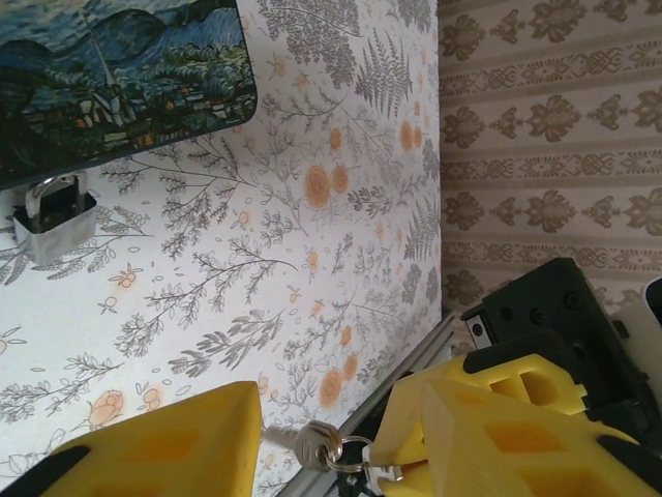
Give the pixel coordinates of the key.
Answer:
(314,445)

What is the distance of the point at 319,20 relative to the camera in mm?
357

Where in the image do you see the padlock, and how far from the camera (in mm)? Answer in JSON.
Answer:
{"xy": [52, 215], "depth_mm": 166}

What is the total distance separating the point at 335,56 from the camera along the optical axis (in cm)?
38.1

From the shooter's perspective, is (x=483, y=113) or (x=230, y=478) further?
(x=483, y=113)

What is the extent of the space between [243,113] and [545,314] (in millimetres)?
157

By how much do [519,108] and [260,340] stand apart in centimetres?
54.8

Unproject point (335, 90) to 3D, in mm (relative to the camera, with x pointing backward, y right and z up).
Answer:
(-385, 1, 152)

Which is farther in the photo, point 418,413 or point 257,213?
point 257,213

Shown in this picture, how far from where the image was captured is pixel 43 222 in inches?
6.45

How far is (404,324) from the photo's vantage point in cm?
56.3

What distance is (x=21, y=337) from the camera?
0.181 m

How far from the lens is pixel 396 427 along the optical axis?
119mm

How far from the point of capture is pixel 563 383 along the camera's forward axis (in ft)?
0.405

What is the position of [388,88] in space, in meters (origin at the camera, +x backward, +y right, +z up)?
(-0.479, 0.064, 0.191)

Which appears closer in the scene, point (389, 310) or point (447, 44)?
point (389, 310)

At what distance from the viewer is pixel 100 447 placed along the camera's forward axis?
6.4 centimetres

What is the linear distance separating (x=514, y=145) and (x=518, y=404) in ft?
2.122

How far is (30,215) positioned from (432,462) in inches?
6.70
